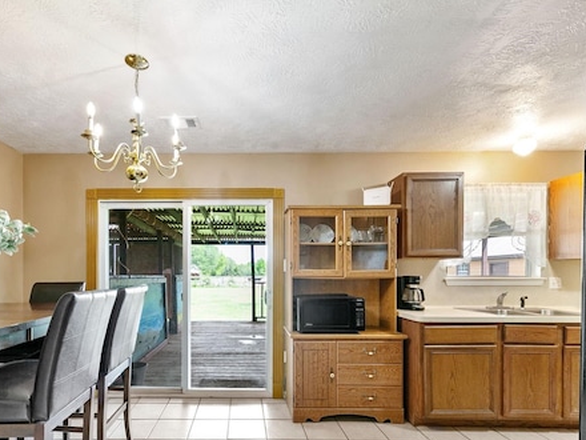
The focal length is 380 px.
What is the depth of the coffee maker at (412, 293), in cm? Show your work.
Edge pixels: (410, 275), (410, 310)
True size ≈ 29.7 cm
Size in the image = 310 − 275 = 35 px
Depth = focal length × true size ÷ size in the image = 380 × 29.7 ÷ 35 = 322.5 cm
